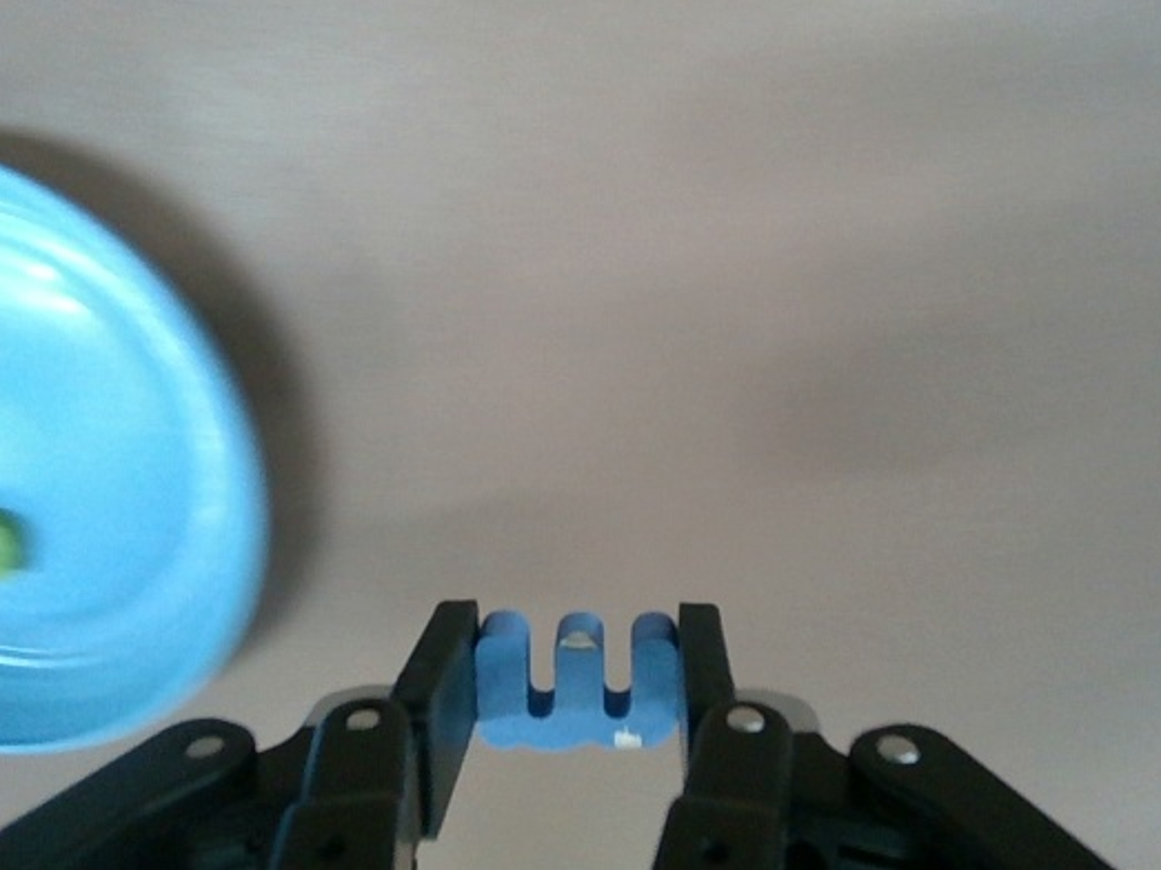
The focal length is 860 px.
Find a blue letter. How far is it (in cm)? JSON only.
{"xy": [573, 686], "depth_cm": 14.6}
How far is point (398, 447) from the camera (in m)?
0.270
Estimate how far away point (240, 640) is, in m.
0.294
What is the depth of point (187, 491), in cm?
27.3
